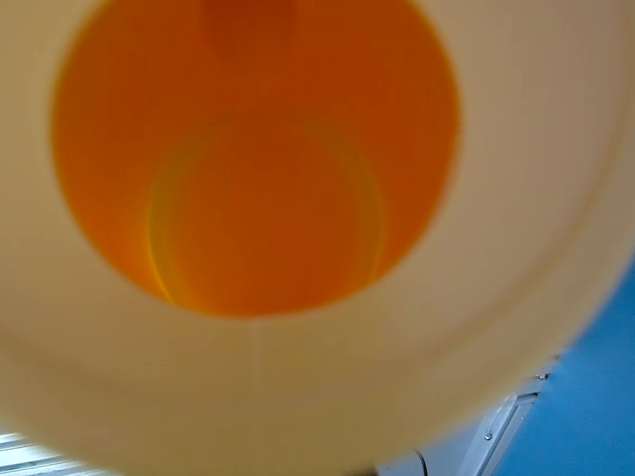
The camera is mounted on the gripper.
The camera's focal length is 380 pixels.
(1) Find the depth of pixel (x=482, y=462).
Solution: Roughly 55.6 centimeters.
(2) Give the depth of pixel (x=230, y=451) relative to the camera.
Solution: 6.0 centimeters.
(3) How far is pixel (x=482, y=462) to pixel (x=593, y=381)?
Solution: Somewhere around 19.5 centimeters.
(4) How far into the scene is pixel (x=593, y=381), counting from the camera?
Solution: That's 44.0 centimeters.
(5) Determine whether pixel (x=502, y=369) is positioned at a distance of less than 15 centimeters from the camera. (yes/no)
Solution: yes
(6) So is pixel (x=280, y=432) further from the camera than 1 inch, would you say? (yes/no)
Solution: yes
